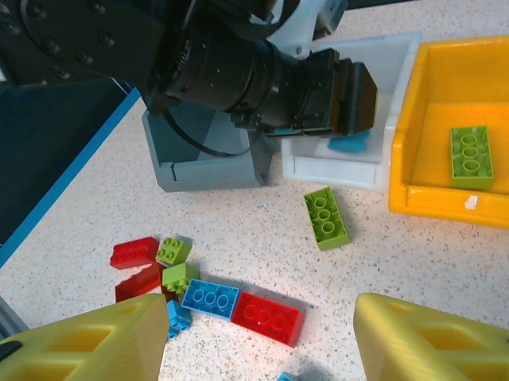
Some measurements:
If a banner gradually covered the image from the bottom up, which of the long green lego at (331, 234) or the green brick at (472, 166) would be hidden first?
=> the long green lego
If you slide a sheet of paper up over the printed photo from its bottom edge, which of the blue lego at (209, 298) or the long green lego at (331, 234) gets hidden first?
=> the blue lego
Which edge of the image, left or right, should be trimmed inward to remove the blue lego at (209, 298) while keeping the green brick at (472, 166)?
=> left
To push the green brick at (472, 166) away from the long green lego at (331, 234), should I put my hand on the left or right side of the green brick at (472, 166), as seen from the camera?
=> left
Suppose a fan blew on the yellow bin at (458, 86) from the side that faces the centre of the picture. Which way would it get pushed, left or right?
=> right
